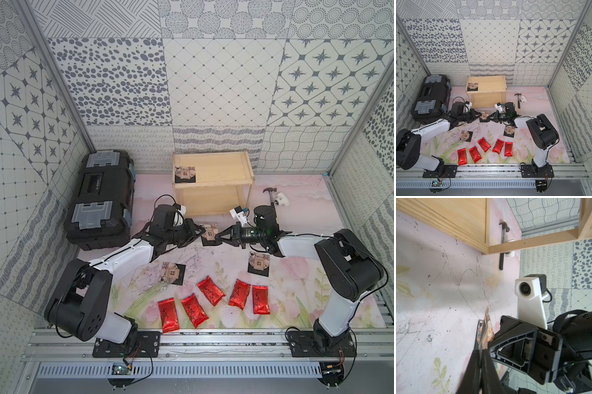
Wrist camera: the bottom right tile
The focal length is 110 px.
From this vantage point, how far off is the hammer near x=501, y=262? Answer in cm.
Depth: 41.7cm.

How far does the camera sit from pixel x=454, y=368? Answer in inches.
I'd estimate 9.3in.

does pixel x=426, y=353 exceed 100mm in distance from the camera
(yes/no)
yes

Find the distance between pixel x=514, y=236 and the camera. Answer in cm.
I'd estimate 56.2cm.

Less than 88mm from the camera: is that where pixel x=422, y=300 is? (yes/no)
no

